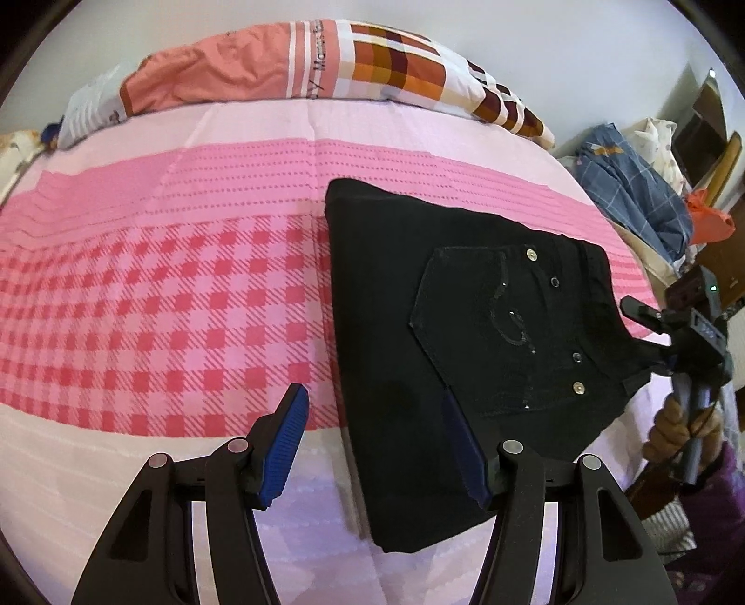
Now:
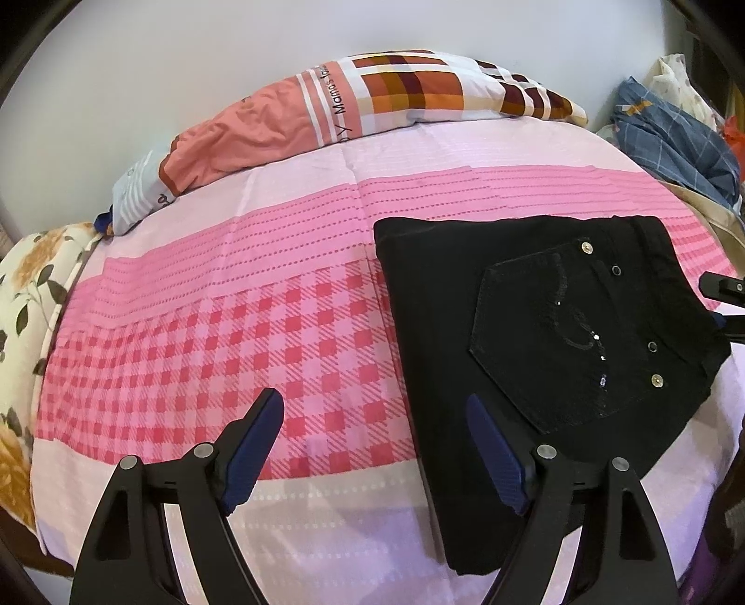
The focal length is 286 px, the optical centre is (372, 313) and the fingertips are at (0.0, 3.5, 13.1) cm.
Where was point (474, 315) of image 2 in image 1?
[417, 291]
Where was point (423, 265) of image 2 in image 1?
[374, 231]
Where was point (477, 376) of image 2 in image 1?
[414, 352]
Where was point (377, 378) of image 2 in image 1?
[305, 337]
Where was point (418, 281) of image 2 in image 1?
[366, 246]
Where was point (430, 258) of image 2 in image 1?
[381, 226]
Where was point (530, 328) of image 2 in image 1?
[471, 315]
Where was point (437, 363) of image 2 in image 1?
[375, 331]
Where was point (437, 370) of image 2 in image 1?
[374, 338]
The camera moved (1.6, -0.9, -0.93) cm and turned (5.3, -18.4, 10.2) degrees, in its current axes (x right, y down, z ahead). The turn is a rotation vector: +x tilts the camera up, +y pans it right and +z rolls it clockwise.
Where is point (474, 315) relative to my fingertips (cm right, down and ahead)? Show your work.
Same point in image 1: (417, 291)
Lens distortion: too large to triangulate
Depth ≈ 16.2 cm
Right of the camera ≈ 6.0 cm
Down from the camera ≈ 0.1 cm
From the fingertips = (right, down, depth) - fingertips = (6.0, 0.1, 16.2) - (0.0, 3.5, 13.1) = (6.0, -3.4, 3.1) cm
Is that point where the fingertips would close? no
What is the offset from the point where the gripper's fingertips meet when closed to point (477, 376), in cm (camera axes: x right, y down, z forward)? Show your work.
Same point in image 1: (414, 352)
Lens distortion: too large to triangulate
Depth ≈ 14.5 cm
Right of the camera ≈ 5.6 cm
Down from the camera ≈ 3.4 cm
From the fingertips = (right, down, depth) - fingertips = (5.6, 3.4, 14.5) - (0.0, 3.5, 13.1) = (5.6, -0.1, 1.4) cm
Is that point where the fingertips would close? no
